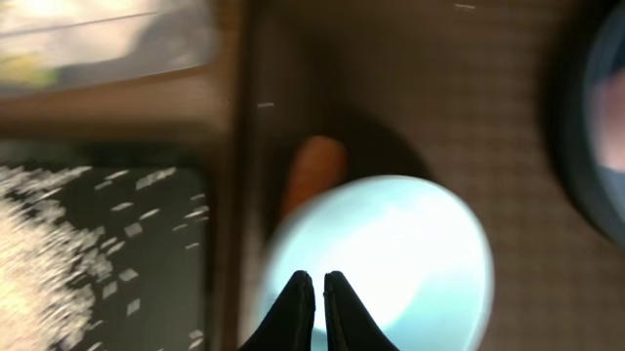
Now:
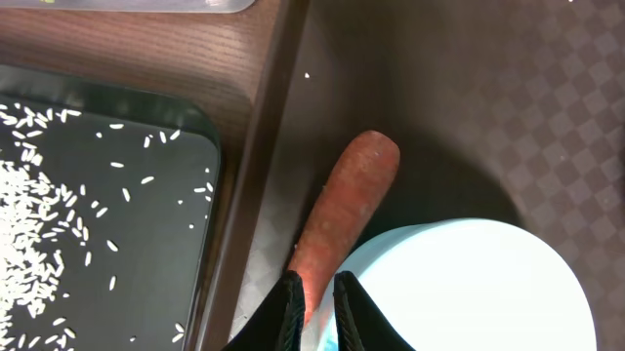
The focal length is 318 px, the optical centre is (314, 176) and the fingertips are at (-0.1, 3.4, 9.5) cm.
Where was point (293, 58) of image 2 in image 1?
[254, 92]
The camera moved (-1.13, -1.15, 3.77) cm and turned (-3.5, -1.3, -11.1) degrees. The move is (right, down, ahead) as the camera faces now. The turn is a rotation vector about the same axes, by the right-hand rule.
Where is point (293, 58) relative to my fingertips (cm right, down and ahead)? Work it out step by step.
In image 1: (254, 92)
Lens distortion: small
Corrected for the turn = (254, 92) rotated by (3.5, 1.3, 11.1) degrees = (280, 62)
Parallax in x = 280 - 293 = -13 px
Pixels from centre = 280 - 314 = -34 px
Depth = (focal length × move right - pixels from centre × move ahead) / parallax = (318 × (-1.13) - (-34) × 3.77) / (-13) = (-359.34 - (-128.18)) / (-13) = -231.16 / (-13) = 17.8 cm
Right of the camera = (x - centre x) × depth / focal length = (293 - 314) × 17.8 / 318 = -1.2 cm
Down from the camera = (y - centre y) × depth / focal length = (58 - 176) × 17.8 / 318 = -6.6 cm
From the fingertips = (right, down, depth) - fingertips = (-1.2, -6.6, 17.8) - (-0.1, 3.4, 9.5) = (-1.1, -10.0, 8.3) cm
Between the fingers? no
